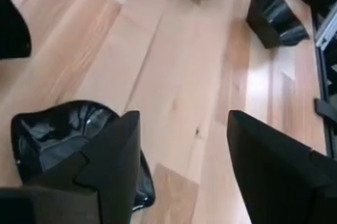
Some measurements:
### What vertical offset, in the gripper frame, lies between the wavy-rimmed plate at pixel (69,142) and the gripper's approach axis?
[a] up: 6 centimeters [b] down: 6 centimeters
[b]

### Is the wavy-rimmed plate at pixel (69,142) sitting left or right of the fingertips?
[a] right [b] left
[b]

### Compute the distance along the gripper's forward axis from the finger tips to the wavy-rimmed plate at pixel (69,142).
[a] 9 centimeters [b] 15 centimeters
[a]

